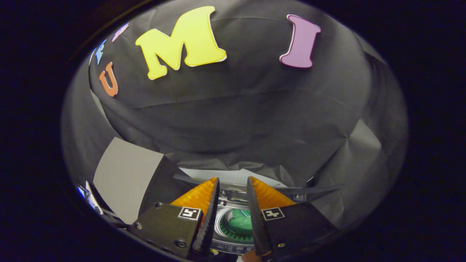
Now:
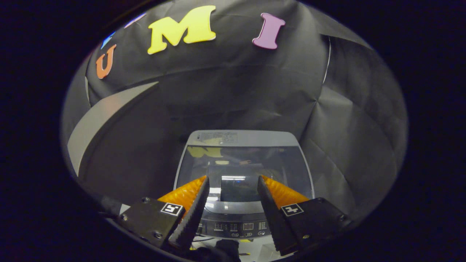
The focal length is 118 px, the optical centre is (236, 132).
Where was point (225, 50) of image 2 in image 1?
[244, 73]
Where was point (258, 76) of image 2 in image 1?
[286, 105]
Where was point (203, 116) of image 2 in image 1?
[225, 138]
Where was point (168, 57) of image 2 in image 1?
[174, 83]
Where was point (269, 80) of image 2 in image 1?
[299, 108]
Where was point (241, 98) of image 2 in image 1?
[266, 126]
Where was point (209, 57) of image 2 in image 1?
[225, 83]
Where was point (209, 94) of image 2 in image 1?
[230, 121]
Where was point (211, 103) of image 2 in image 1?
[233, 129]
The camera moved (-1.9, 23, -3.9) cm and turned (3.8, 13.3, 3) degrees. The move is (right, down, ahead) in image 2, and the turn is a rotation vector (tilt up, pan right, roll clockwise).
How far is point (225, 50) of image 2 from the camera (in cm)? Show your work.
Match in image 1: (244, 73)
Lens distortion: too large to triangulate
Depth by eye: about 41.9 cm
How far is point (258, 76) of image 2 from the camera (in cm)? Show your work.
Match in image 1: (286, 105)
Lens distortion: too large to triangulate
Depth by eye: about 56.2 cm
